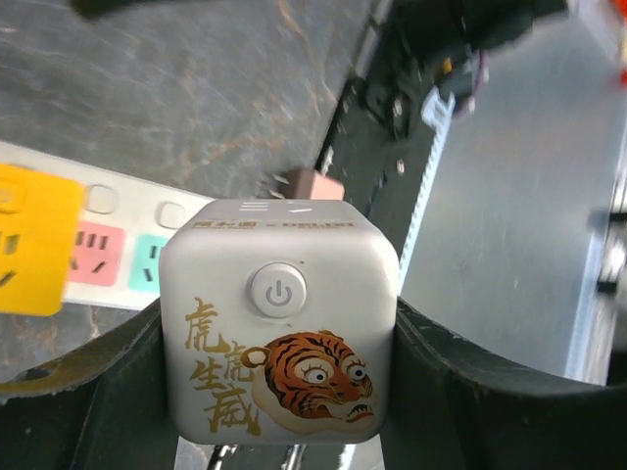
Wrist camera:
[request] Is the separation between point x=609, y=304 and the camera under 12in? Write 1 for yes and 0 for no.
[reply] 0
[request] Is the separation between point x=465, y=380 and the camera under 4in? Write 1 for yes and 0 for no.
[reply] 1
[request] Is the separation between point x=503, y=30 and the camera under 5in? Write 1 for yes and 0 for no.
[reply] 0
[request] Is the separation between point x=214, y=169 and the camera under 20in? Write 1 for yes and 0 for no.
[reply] 1
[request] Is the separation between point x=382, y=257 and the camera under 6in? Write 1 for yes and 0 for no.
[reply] 1
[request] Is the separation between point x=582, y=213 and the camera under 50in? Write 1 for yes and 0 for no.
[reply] 1
